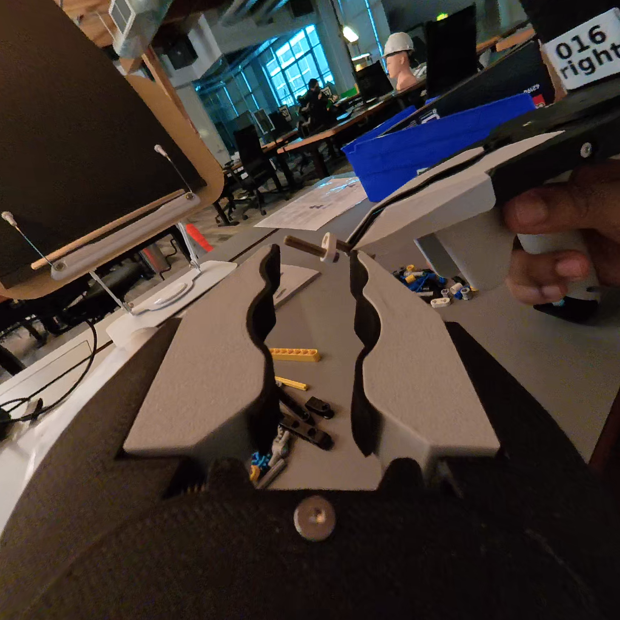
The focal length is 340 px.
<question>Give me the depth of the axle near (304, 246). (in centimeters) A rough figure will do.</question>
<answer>That's 15 centimeters.</answer>
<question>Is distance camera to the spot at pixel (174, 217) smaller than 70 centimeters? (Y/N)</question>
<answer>Y</answer>
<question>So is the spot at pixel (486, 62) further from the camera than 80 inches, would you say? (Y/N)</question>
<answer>Y</answer>
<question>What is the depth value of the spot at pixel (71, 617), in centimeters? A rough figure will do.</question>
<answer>Roughly 5 centimeters from the viewpoint.</answer>
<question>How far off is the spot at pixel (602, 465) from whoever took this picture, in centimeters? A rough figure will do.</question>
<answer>That's 16 centimeters.</answer>
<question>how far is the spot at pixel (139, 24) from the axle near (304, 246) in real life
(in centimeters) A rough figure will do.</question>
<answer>Around 566 centimeters.</answer>
